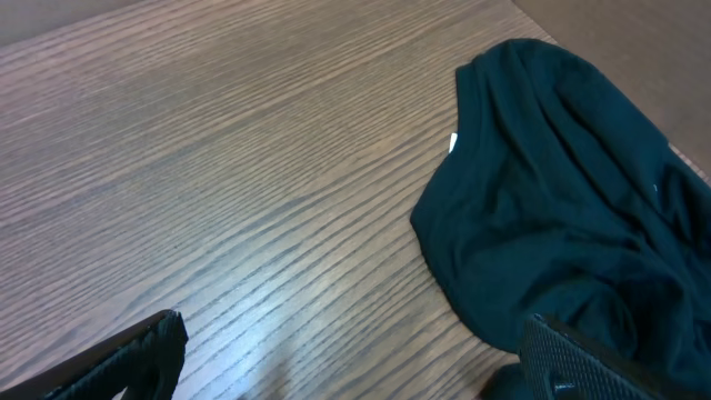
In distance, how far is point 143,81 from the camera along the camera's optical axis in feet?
1.01

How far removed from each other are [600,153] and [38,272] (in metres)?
0.44

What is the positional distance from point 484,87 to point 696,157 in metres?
0.21

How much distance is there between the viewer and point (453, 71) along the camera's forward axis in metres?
0.36

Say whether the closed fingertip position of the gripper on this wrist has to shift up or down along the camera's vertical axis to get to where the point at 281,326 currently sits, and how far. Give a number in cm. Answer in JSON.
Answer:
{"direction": "down", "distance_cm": 5.1}

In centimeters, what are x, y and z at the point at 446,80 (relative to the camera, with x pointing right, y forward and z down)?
(9.1, 35.0, -11.5)

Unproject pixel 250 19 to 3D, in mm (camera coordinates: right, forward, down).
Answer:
(-100, 353, -176)

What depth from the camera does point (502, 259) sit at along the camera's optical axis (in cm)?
25.3

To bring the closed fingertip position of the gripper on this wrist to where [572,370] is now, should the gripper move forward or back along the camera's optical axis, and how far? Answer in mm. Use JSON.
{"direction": "back", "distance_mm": 21}

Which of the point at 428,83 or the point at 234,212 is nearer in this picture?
the point at 234,212

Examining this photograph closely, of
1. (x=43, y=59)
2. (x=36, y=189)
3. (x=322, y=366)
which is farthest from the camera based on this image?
(x=43, y=59)

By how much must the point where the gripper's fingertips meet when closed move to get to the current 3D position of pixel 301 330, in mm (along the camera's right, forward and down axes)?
(-34, 147, 54)

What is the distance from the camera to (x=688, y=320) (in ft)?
0.79

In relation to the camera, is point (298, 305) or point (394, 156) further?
point (394, 156)

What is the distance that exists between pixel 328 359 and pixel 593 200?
244 millimetres

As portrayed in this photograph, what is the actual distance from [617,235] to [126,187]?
0.37m

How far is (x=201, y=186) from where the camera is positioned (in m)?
0.28

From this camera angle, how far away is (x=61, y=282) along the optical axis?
23.6cm

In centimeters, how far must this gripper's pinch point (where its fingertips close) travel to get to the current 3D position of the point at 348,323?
16.0

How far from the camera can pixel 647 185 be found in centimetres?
29.5

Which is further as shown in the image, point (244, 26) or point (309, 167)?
point (244, 26)

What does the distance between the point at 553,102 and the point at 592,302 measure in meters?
0.18

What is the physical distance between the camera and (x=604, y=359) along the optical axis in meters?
0.07

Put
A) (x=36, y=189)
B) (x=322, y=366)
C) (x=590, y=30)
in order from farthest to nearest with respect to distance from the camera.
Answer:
(x=590, y=30), (x=36, y=189), (x=322, y=366)

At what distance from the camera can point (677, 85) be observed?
12.63 inches

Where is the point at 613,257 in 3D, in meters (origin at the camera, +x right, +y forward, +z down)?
(0.192, 0.262, 0.043)

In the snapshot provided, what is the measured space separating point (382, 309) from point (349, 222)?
0.224 ft
